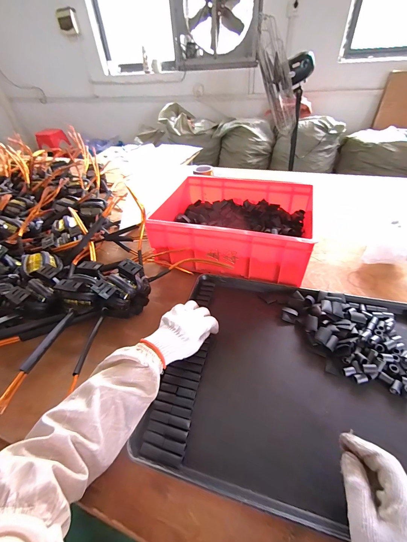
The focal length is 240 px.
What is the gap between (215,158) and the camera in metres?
2.411

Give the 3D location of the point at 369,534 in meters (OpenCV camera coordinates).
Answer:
(0.165, 0.261, 0.241)

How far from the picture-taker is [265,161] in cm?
228.4

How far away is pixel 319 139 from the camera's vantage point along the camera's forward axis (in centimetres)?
198.4

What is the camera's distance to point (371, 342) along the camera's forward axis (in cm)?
45.8

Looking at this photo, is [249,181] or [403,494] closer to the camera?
[403,494]

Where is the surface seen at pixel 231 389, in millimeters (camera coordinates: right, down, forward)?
(50, 214, 439)

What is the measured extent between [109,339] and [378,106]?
281.4cm

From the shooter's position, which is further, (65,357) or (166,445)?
(65,357)

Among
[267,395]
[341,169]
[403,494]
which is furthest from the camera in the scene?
[341,169]

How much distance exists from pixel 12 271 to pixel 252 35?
8.604 feet

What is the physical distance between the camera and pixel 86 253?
648 millimetres

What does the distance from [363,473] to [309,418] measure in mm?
121

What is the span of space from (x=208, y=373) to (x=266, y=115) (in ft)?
7.984

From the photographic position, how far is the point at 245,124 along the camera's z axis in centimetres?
212.6

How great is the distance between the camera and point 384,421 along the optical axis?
37.6 centimetres

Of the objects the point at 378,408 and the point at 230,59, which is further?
the point at 230,59

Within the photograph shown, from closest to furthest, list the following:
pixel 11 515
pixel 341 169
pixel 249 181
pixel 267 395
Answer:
pixel 11 515
pixel 267 395
pixel 249 181
pixel 341 169

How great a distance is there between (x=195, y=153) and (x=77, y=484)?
1636 millimetres

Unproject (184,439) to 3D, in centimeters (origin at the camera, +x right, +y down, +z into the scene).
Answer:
(-2.8, 25.5, 36.8)

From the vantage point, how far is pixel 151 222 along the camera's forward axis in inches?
22.59

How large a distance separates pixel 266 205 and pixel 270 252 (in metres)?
0.234

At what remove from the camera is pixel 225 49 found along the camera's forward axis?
2.174 metres
